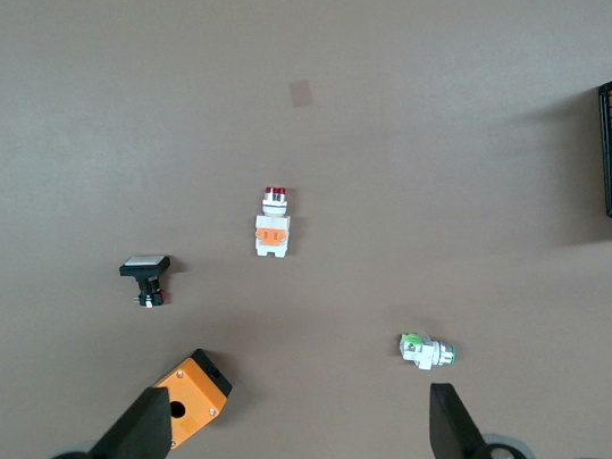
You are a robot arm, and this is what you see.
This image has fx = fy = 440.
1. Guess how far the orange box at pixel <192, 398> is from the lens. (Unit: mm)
515 millimeters
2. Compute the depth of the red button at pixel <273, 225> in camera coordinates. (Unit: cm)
52.3 centimeters
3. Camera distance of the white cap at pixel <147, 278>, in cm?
54.3 centimeters
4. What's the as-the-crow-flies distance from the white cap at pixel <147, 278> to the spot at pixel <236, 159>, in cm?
18.1 centimeters
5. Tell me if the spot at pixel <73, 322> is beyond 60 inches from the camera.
no
